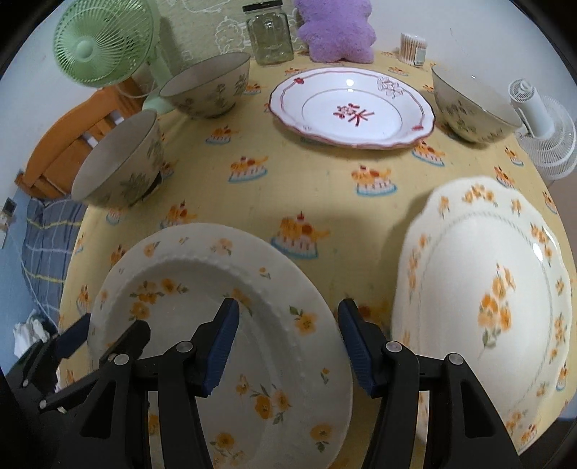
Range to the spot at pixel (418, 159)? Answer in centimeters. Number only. 17.8
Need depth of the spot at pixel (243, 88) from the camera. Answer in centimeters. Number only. 22.2
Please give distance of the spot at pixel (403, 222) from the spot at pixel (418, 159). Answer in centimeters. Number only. 8.0
